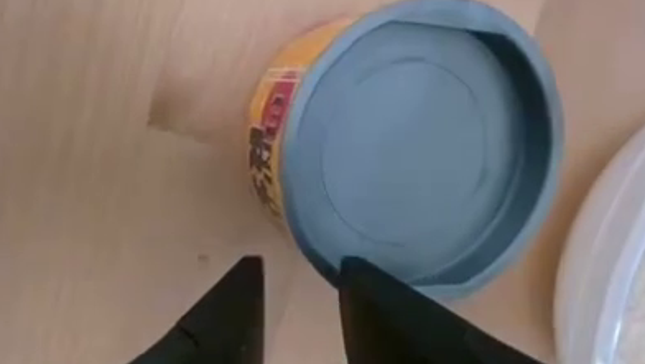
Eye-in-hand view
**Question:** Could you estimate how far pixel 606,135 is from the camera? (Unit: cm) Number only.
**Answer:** 17.6

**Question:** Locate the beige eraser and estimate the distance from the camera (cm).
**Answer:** can't see any beige eraser

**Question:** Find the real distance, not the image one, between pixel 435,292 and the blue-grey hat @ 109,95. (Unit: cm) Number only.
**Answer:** not visible

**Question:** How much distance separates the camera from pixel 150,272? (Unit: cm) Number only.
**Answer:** 12.7

